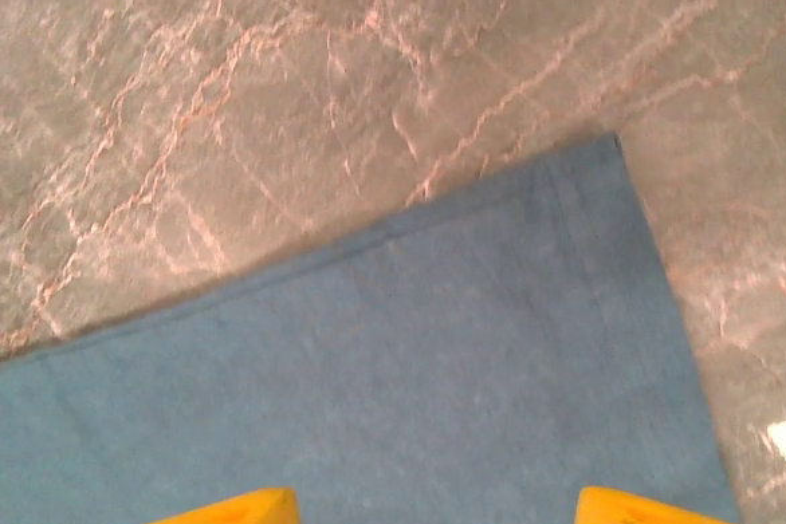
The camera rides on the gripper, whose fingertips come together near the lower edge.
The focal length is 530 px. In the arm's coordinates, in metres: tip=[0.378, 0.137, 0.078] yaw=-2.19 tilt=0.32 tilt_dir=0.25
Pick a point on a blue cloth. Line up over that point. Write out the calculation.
Blue cloth: pixel (475, 359)
Where the gripper would land: (487, 387)
Gap right in the image ≈ -0.004 m
Gap up in the image ≈ 0.008 m
Image right, in the arm's axes = (cos(yaw), sin(yaw)) = (cos(-2.19), sin(-2.19)) = (-0.580, -0.814)
Image up, in the arm's axes = (-sin(yaw), cos(yaw)) = (0.814, -0.580)
Move = gap right × image right + gap up × image up = -0.004 × (-0.580, -0.814) + 0.008 × (0.814, -0.580) = (0.009, -0.001) m
New position = tip + move = (0.378, 0.137) + (0.009, -0.001) = (0.387, 0.136) m
Distance to move = √(0.009² + (-0.001)²) = 0.009 m
Lined up to begin with (within 0.02 m)? 0.009 < 0.02, so yes
